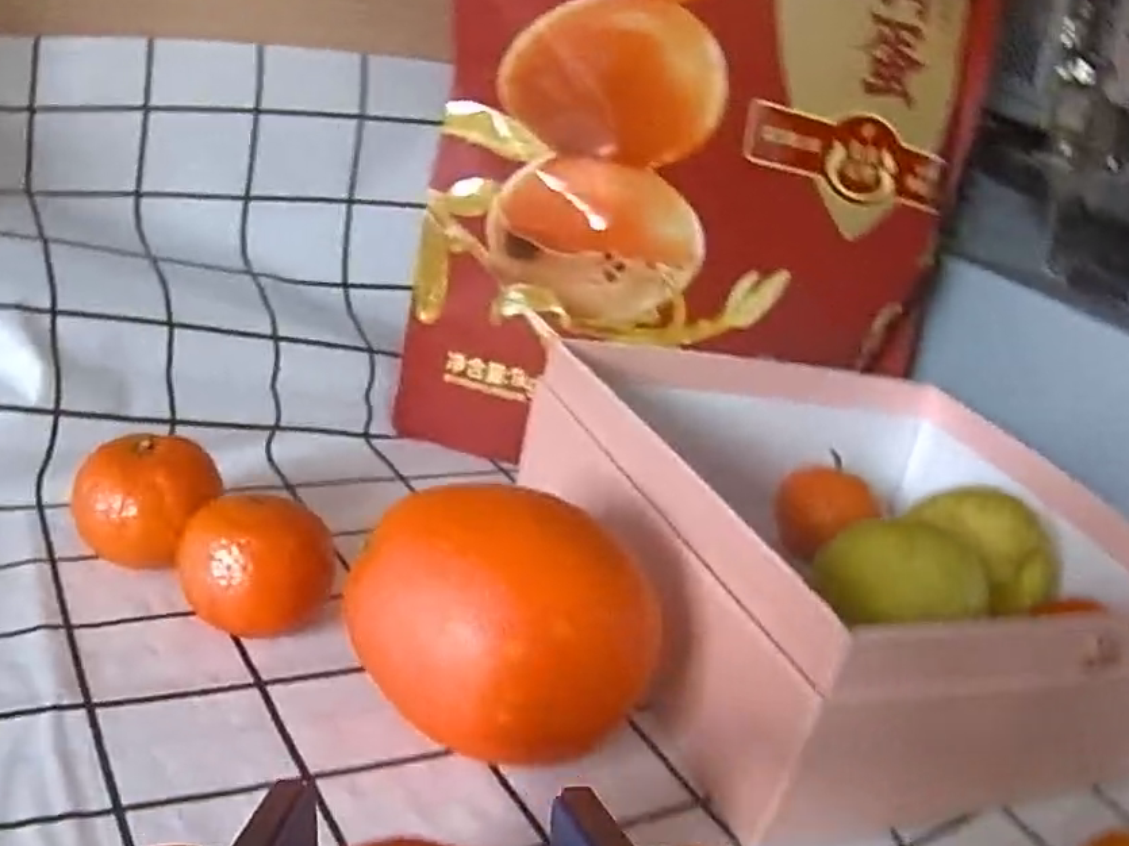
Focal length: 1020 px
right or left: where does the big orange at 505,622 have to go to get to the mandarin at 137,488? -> left
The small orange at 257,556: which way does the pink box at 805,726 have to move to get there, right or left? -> left
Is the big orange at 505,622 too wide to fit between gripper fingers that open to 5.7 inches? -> No
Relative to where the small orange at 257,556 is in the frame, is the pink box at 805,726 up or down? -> down
